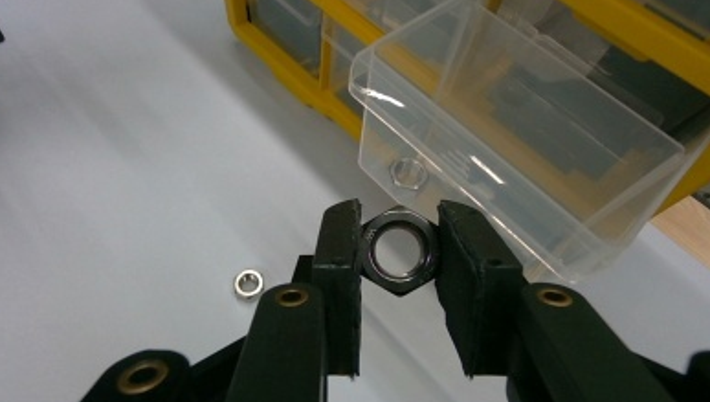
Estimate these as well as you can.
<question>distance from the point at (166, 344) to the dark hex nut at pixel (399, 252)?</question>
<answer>It's about 18.3 cm.</answer>
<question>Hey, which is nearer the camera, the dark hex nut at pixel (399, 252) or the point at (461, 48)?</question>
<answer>The point at (461, 48) is in front.</answer>
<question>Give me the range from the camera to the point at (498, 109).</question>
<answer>Roughly 23.8 cm.</answer>
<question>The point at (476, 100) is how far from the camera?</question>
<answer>The camera is 24.2 cm from the point at (476, 100).</answer>
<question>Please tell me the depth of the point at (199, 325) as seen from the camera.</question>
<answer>Roughly 28.3 cm from the viewpoint.</answer>
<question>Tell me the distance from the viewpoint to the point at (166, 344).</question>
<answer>Approximately 27.4 cm.</answer>
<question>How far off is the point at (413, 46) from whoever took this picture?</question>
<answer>I'd estimate 18.4 cm.</answer>
